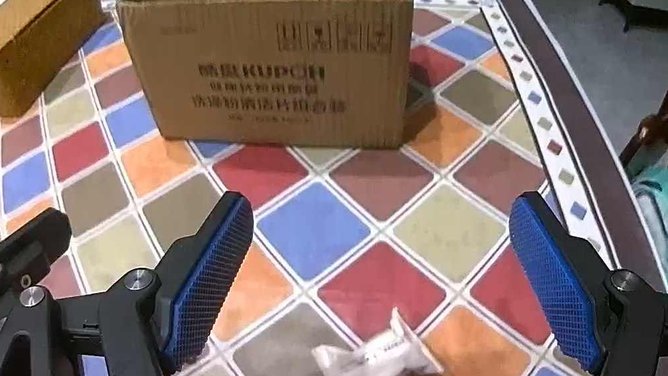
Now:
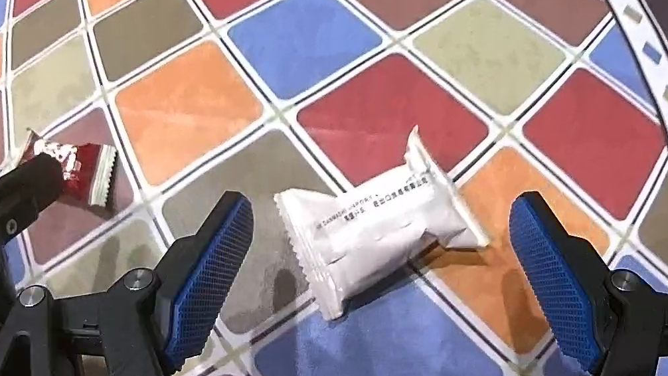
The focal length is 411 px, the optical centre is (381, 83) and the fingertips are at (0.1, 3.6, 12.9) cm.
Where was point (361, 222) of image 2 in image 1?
[367, 365]
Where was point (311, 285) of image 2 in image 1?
out of view
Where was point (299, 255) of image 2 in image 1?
out of view
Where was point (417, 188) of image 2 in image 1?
[398, 345]
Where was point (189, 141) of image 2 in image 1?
[243, 311]
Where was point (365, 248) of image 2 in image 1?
out of view
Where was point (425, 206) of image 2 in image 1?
[404, 354]
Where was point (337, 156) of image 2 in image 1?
[348, 321]
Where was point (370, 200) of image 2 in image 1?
[371, 352]
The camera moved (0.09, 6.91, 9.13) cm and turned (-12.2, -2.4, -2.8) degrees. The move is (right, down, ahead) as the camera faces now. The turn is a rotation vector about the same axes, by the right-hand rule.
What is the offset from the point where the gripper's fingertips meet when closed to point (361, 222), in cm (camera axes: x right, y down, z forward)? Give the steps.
Match in image 1: (367, 365)
Lens distortion: too large to triangulate
Depth ≈ 13.0 cm
Right of the camera ≈ -0.6 cm
Down from the camera ≈ 4.6 cm
From the fingertips = (right, down, depth) − fingertips = (-0.6, 4.6, 13.0) − (0.1, 3.6, 12.9) = (-0.7, 1.0, 0.1) cm
If I closed now, would that point be between the fingertips? yes
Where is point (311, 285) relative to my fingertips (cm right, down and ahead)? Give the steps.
Match in image 1: out of view, so can't triangulate
Depth ≈ 13.0 cm
Right of the camera ≈ -2.4 cm
Down from the camera ≈ 7.1 cm
From the fingertips = (right, down, depth) − fingertips = (-2.4, 7.1, 13.0) − (0.1, 3.6, 12.9) = (-2.5, 3.5, 0.1) cm
If I closed now, would that point be between the fingertips? no
